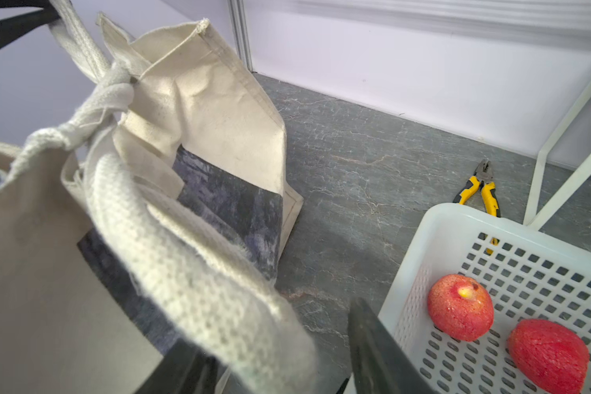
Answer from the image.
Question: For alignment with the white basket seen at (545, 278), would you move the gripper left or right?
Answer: right

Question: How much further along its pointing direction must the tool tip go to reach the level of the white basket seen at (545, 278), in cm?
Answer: 11.3

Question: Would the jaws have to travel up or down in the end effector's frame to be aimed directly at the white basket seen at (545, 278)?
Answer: down

